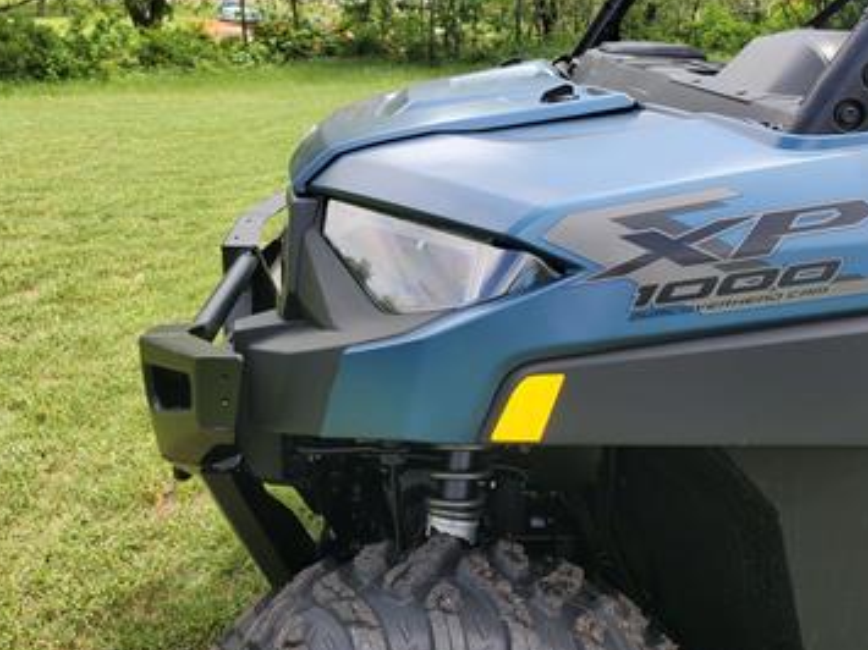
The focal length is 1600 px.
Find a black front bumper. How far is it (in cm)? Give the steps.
Pixel: (218, 397)
Edge pixels: (238, 221), (272, 582)
Apparent span = √((272 - 238)² + (582 - 221)²) = 363 px
Physical span ≈ 51.5 cm
Distance from the camera = focal length · physical span / apparent span = 1600 · 51.5 / 363 = 227.0 cm
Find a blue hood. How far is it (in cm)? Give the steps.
Pixel: (451, 111)
Edge pixels: (299, 145), (627, 96)
Apparent span = √((627 - 299)² + (145 - 96)²) = 332 px
Physical span ≈ 51.5 cm
Distance from the camera = focal length · physical span / apparent span = 1600 · 51.5 / 332 = 248.2 cm
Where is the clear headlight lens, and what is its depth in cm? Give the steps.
Pixel: (424, 262)
Edge pixels: (323, 233), (551, 279)
Apparent span = √((551 - 323)² + (279 - 233)²) = 233 px
Physical span ≈ 31.4 cm
Distance from the camera = focal length · physical span / apparent span = 1600 · 31.4 / 233 = 215.6 cm
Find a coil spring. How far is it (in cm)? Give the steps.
Pixel: (458, 494)
Edge pixels: (453, 536), (465, 448)
Apparent span = √((465 - 453)² + (536 - 448)²) = 89 px
Physical span ≈ 12.8 cm
Distance from the camera = focal length · physical span / apparent span = 1600 · 12.8 / 89 = 230.1 cm
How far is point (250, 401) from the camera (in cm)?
218.9
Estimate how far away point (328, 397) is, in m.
2.105
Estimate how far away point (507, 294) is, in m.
2.068
